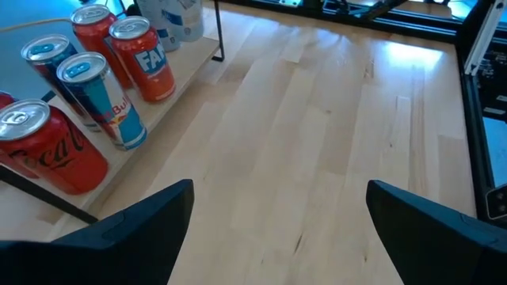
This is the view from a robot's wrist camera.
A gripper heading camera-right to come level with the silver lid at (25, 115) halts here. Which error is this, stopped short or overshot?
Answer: overshot
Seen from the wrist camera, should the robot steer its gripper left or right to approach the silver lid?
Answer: left
